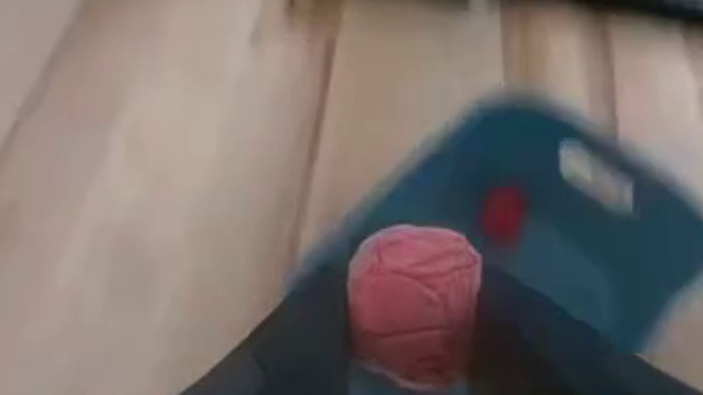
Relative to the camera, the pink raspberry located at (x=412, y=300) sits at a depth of 91 mm.
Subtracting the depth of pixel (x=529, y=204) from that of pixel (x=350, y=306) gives -199 mm.
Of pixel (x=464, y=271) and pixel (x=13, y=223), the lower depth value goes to pixel (x=464, y=271).
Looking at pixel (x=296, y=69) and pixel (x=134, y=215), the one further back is pixel (x=296, y=69).
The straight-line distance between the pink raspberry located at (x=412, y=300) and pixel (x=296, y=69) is 270 mm.
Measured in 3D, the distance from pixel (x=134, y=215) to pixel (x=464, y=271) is 216 mm.
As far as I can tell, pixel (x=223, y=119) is 320 mm from the camera.
